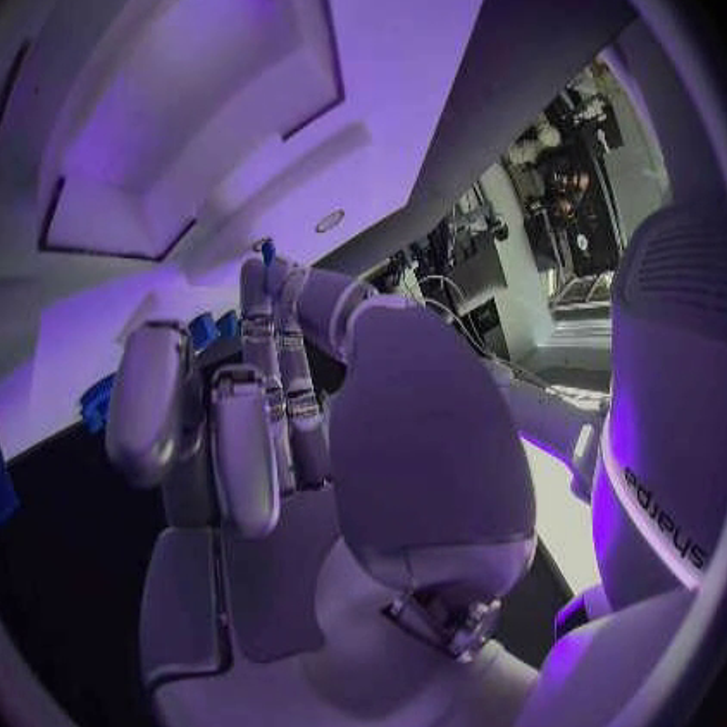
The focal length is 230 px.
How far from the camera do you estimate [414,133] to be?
0.348 feet

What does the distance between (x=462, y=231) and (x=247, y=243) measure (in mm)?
1677

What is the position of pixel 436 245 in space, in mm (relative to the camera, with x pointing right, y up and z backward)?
(232, 289, -673)

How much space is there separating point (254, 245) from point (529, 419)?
50.1 cm

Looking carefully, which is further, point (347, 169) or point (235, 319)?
point (235, 319)

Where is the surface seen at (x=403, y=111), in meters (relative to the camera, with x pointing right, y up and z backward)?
(0.022, 0.093, -0.083)

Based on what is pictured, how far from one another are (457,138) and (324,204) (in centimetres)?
11.6

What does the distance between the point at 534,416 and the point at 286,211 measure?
494mm

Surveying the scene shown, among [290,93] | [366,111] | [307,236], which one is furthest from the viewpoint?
[307,236]

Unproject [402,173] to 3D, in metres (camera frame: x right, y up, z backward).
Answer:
(0.031, 0.111, -0.149)

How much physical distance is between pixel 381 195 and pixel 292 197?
0.322ft

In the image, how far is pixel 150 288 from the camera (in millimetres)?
81

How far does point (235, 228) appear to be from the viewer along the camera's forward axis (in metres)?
0.089

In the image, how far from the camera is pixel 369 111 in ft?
0.241

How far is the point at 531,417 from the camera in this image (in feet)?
1.292

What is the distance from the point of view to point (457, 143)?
147 mm

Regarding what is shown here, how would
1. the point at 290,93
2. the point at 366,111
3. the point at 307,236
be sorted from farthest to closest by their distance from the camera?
the point at 307,236 → the point at 366,111 → the point at 290,93

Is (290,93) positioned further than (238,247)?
No

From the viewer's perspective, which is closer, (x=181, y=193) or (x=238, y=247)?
(x=181, y=193)

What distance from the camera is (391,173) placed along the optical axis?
13.9cm

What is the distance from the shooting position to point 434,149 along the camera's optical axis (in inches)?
5.54

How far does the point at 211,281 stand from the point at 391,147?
12.5 centimetres

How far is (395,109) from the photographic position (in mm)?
80
